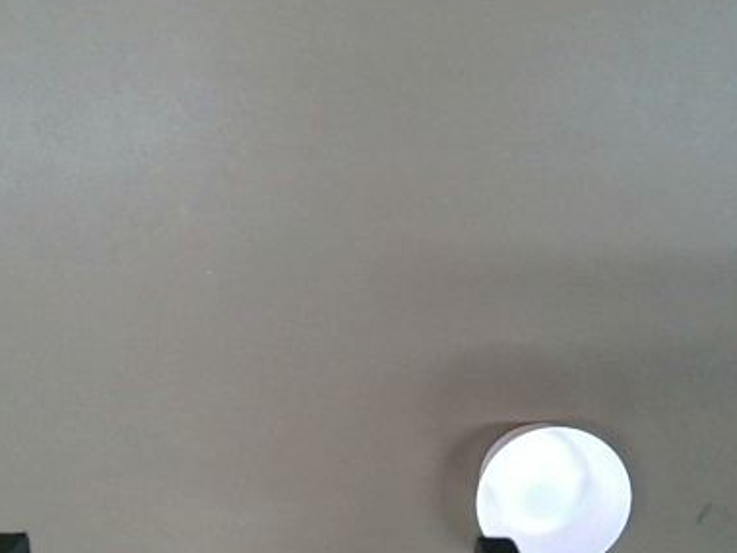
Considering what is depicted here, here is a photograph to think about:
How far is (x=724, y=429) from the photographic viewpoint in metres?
0.627

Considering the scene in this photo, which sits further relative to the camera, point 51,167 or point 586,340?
point 586,340

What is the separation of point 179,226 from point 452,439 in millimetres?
279

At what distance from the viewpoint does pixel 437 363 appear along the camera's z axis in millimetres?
609

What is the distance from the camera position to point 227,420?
23.79 inches

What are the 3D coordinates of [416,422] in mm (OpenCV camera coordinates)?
(38, 118, 613)

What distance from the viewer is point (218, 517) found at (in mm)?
613

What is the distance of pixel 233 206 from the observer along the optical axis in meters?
0.585

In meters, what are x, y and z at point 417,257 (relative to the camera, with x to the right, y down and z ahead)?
(0.038, -0.015, 0.598)

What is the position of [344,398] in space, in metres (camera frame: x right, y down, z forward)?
(-0.020, 0.099, 0.608)

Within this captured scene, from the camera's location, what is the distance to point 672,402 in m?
0.622

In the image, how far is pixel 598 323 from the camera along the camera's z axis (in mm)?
612

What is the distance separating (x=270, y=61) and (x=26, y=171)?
0.211m

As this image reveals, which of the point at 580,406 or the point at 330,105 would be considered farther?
the point at 580,406

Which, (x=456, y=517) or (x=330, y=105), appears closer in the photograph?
(x=330, y=105)

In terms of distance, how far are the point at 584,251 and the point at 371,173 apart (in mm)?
177

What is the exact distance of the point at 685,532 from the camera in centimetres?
63.5

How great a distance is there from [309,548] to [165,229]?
289 millimetres

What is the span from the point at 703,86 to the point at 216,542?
52.8cm

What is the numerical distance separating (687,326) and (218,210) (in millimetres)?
382

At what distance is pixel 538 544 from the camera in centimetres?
61.1
